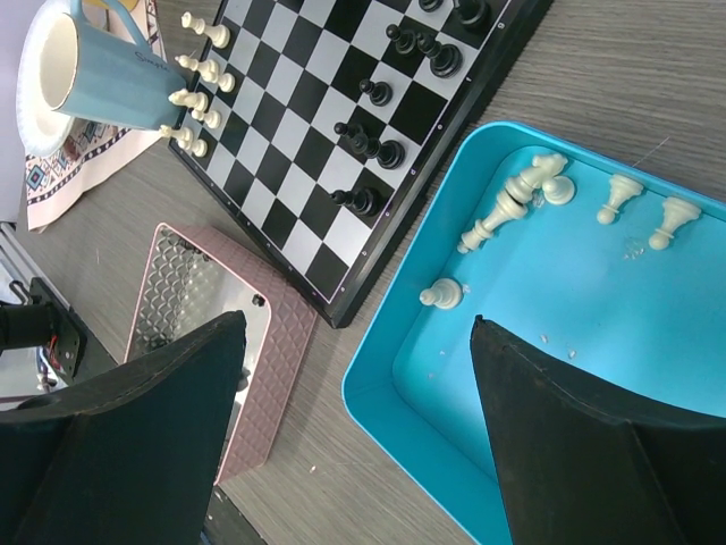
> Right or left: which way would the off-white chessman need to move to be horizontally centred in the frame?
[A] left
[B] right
[B] right
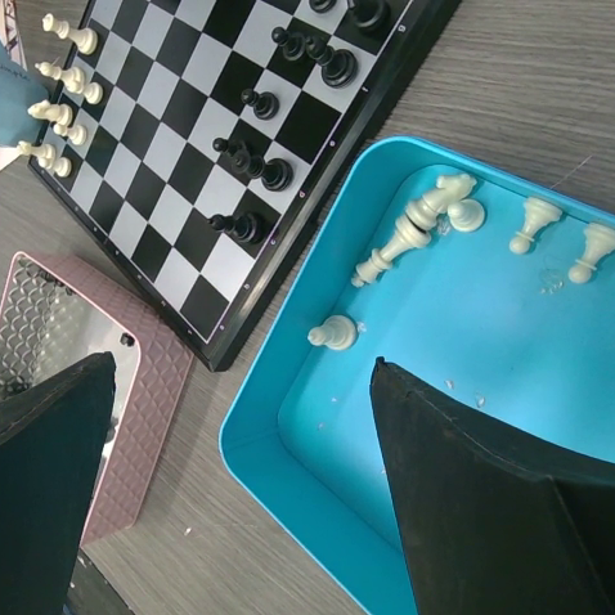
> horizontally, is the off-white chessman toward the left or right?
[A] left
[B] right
[A] left
